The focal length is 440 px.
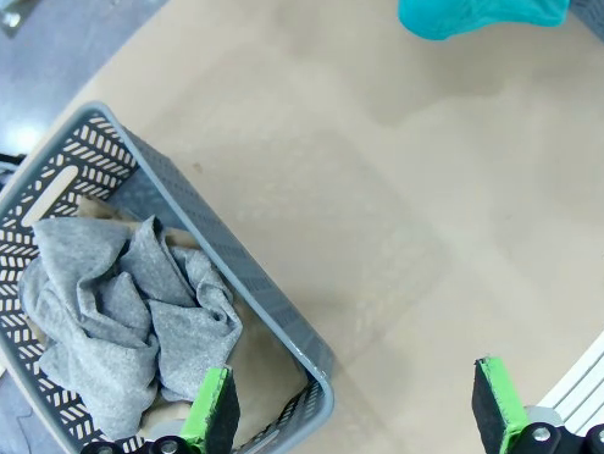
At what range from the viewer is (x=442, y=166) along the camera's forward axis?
15.60 inches

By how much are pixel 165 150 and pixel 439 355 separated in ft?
1.115

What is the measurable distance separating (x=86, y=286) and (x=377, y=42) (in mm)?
347

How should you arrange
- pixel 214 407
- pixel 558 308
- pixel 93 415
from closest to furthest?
pixel 214 407
pixel 93 415
pixel 558 308

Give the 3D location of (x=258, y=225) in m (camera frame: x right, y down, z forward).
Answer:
(-0.042, -0.002, 0.421)

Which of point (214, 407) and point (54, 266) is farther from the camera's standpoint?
point (54, 266)

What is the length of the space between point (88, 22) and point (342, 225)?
160.7 centimetres

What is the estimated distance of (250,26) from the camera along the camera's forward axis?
440 millimetres

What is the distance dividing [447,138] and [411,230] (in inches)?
3.69

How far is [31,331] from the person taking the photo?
36.7 cm

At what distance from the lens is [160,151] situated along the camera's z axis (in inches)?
17.55

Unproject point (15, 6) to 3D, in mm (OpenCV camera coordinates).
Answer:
(-1367, -995, 1576)

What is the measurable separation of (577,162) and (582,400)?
0.331m

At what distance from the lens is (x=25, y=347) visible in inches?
13.55

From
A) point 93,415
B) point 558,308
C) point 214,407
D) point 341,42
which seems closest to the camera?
point 214,407

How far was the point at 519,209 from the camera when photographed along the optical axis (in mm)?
381

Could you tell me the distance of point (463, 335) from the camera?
382mm

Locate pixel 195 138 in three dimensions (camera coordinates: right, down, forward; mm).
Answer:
(-110, -89, 440)

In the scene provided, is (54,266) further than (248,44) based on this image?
No

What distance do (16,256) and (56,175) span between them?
0.115 metres

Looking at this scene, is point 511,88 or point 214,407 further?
point 511,88

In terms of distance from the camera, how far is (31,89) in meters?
1.509

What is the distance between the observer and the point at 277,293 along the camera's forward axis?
38.3cm
